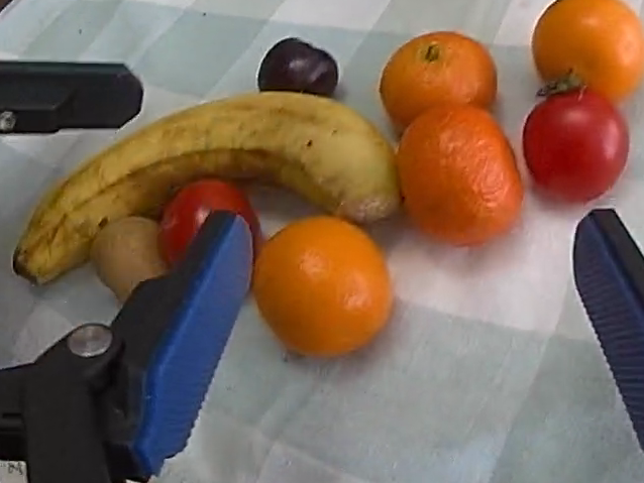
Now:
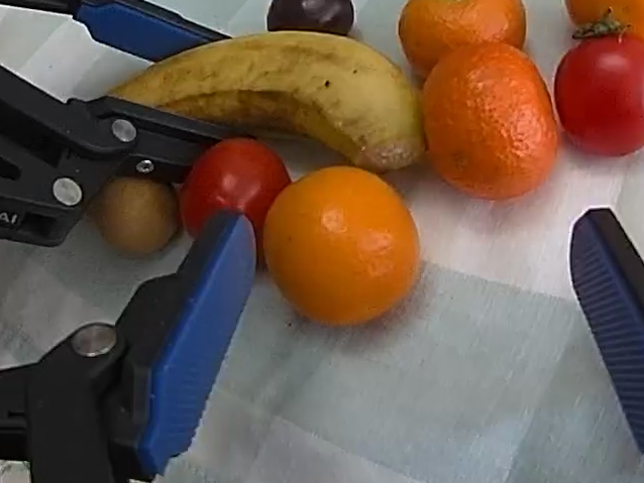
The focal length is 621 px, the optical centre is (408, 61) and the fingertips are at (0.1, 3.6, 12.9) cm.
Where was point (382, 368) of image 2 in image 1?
[369, 396]
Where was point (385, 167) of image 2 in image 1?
[363, 219]
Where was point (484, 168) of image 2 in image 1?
[457, 219]
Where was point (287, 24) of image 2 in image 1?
[275, 85]
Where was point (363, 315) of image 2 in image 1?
[345, 344]
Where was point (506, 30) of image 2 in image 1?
[477, 89]
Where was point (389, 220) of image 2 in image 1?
[366, 264]
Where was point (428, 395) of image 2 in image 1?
[411, 418]
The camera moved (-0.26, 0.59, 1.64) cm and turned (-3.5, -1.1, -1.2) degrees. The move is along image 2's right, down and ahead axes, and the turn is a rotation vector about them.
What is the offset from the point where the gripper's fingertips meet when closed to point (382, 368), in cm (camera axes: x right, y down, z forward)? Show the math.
In image 1: (369, 396)
Lens distortion: too large to triangulate
Estimated depth ≈ 13.1 cm
Right of the camera ≈ -0.6 cm
Down from the camera ≈ 7.1 cm
Offset = (right, down, depth) - fingertips = (-0.6, 7.1, 13.1) - (0.1, 3.6, 12.9) = (-0.7, 3.5, 0.2) cm
Is that point where the fingertips would close? no
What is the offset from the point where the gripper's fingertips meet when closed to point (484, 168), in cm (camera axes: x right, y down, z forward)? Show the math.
In image 1: (457, 219)
Lens distortion: small
Corrected for the turn = (457, 219) rotated by (3.5, 1.1, 1.2) degrees = (465, 181)
Parallax in x = 465 - 484 = -19 px
Pixels from centre = 465 - 408 = 57 px
Depth = (focal length * move right - pixels from centre * move ahead) / parallax = (621 * (-0.26) - 57 * 1.64) / (-19) = (-161.46 - 93.48) / (-19) = -254.94 / (-19) = 13.4 cm
Right of the camera = (x - centre x) * depth / focal length = (484 - 408) * 13.4 / 621 = 1.6 cm
Down from the camera = (y - centre y) * depth / focal length = (168 - 61) * 13.4 / 621 = 2.3 cm
Offset = (right, down, depth) - fingertips = (1.6, 2.3, 13.4) - (0.1, 3.6, 12.9) = (1.5, -1.3, 0.5) cm
Is that point where the fingertips would close? maybe
